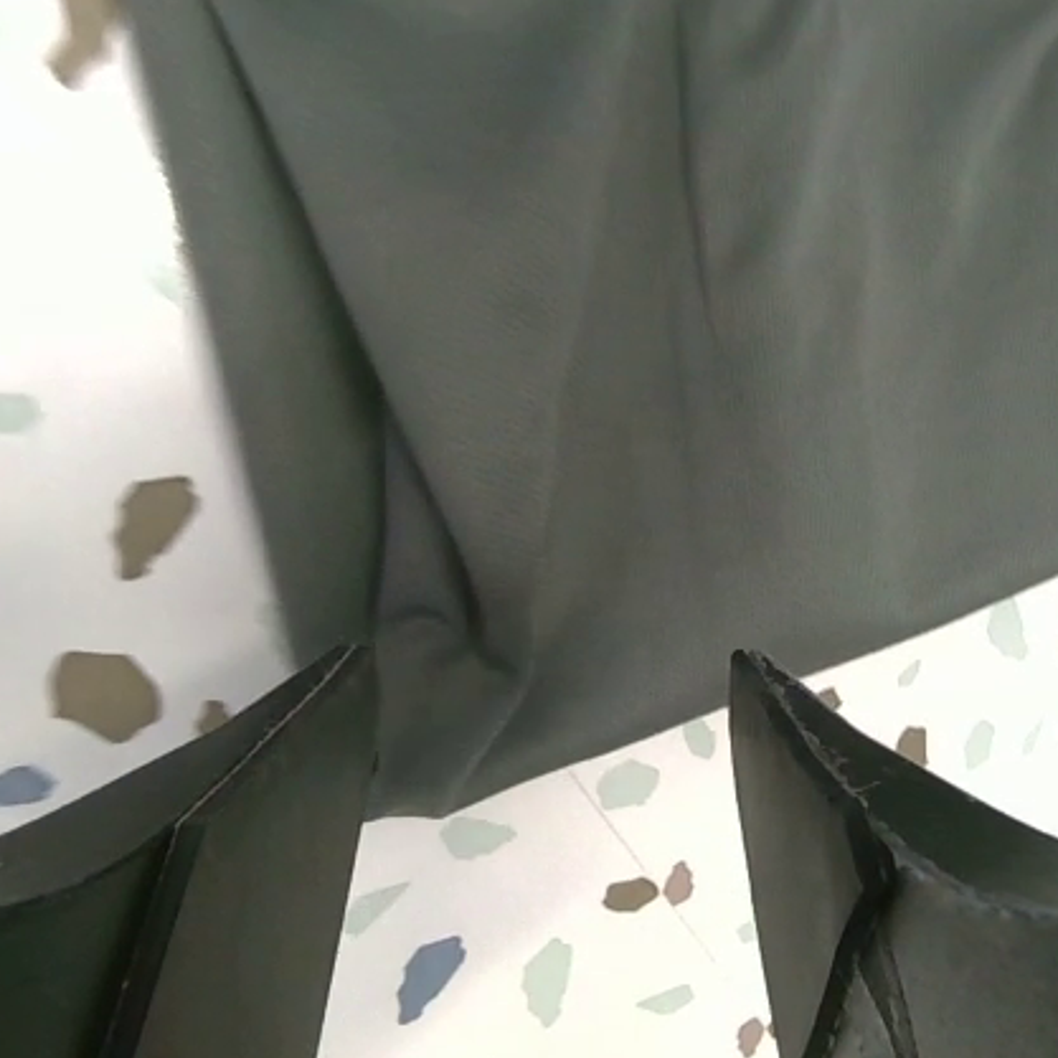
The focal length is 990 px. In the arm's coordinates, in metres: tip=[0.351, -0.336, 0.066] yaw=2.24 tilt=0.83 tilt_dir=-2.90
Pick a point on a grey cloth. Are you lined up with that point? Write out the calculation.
Grey cloth: at (658, 244)
Spot straight below the gripper: (465, 613)
Gap right in the picture ≈ 0.044 m
Gap up in the picture ≈ 0.072 m
Picture right, in the arm's axes = (cos(yaw), sin(yaw)) = (cos(2.24), sin(2.24)) = (-0.620, 0.784)
Picture up, in the arm's axes = (-sin(yaw), cos(yaw)) = (-0.784, -0.620)
Move = gap right × picture right + gap up × picture up = 0.044 × (-0.620, 0.784) + 0.072 × (-0.784, -0.620) = (-0.084, -0.010) m
New position = tip + move = (0.351, -0.336) + (-0.084, -0.010) = (0.267, -0.346) m
Length of the move = √((-0.084)² + (-0.010)²) = 0.085 m
Lined up (within 0.02 m)? 0.085 ≥ 0.02, so no
